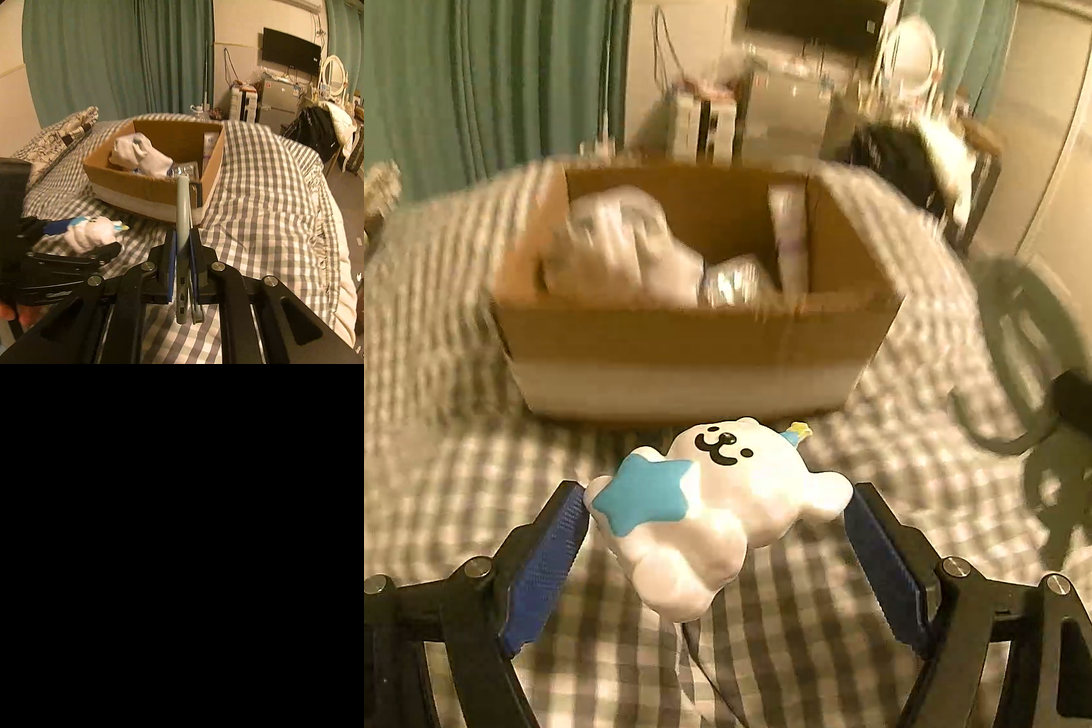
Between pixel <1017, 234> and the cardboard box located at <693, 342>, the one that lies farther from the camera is pixel <1017, 234>.
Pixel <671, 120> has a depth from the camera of 148.6 centimeters.
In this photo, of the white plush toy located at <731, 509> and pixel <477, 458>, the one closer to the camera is the white plush toy located at <731, 509>.
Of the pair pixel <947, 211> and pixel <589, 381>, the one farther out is pixel <947, 211>.
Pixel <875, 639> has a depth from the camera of 14.3 centimeters.
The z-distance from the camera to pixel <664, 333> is 18.3 centimeters.
